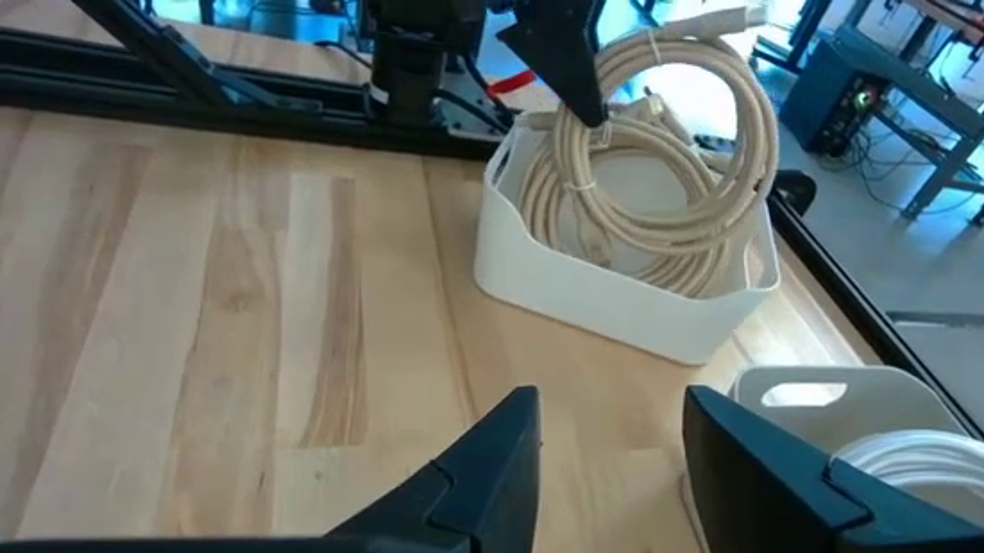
Q: how much left or right till im lined up with the white bin at <530, 276>
[centimeters] Reply in plain English.
A: 3.6 cm to the left to line up with the white bin at <530, 276>.
Q: What is the depth gap between the gripper fingertips and the white bin at <530, 276>, along the approach direction only? [centimeters] Reply in plain English.
A: Around 26.5 cm forward.
